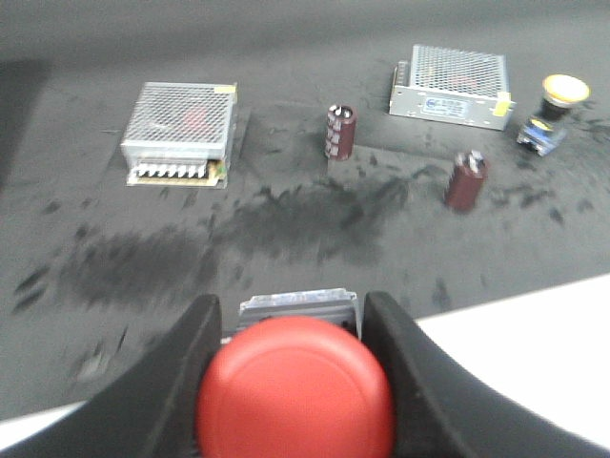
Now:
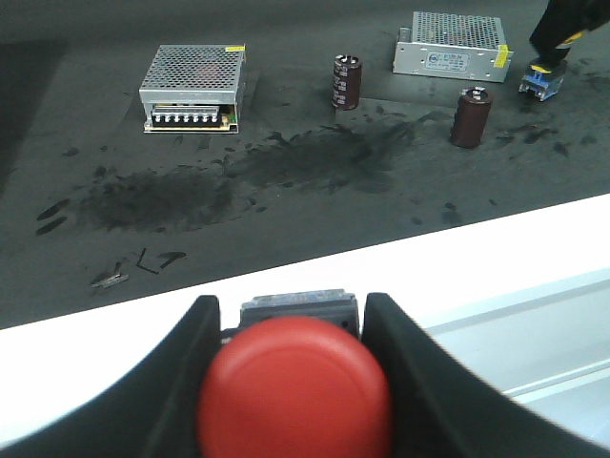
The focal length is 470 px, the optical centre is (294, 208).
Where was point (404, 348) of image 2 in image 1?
on the gripper
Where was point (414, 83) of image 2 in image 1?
[410, 128]
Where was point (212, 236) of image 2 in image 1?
hidden
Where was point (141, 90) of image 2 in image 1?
[125, 141]
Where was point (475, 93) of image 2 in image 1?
[471, 162]
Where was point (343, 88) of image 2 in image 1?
[336, 141]
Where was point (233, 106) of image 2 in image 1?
[221, 160]
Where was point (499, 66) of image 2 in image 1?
[499, 115]
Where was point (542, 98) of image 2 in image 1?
[541, 153]
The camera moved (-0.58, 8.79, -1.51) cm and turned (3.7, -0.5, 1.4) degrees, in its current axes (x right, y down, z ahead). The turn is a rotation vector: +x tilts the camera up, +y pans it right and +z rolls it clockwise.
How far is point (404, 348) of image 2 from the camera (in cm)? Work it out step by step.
Same point in image 1: it moves with the camera, so can't triangulate
Estimated depth: about 9.0 cm
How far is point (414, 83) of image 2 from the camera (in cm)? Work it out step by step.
Same point in image 1: (410, 128)
Lens distortion: small
Without the rotation = (410, 128) rotated by (-3.7, 0.5, -1.4) degrees = (412, 156)
Parallax in y = 156 - 83 = 73 px
Pixels from centre = 156 - 208 = -52 px
Depth = (focal length * move down - pixels from centre * move ahead) / parallax = (470 * 8.79 - (-52) * (-1.51)) / 73 = (4131.3 - 78.52) / 73 = 4052.78 / 73 = 55.5 cm
